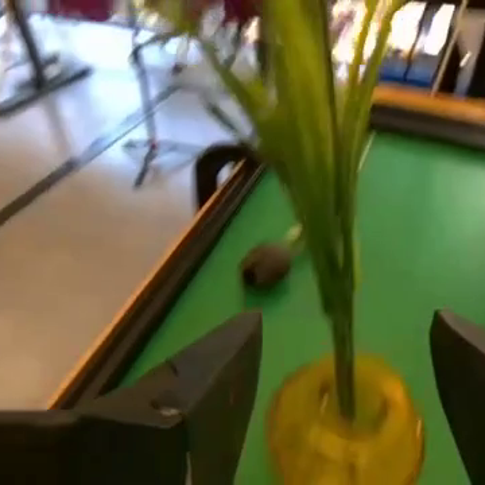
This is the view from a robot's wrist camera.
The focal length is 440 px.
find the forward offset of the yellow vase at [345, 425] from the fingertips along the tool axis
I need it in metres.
0.053 m
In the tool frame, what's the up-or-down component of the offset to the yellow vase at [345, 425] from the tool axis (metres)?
down: 0.080 m
